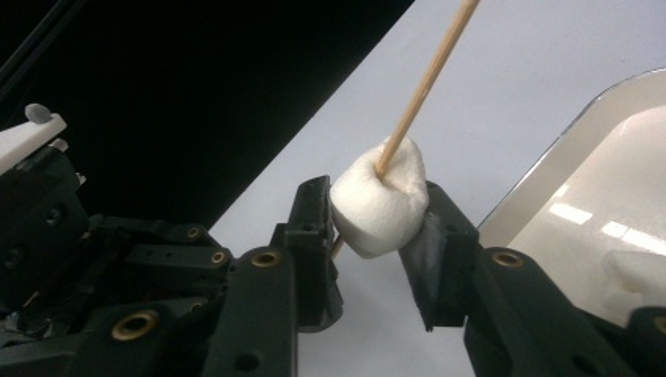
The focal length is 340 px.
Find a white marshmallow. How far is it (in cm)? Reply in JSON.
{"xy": [380, 208], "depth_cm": 8.5}
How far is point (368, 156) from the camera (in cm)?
9.9
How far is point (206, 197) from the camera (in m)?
0.921
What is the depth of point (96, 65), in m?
0.762
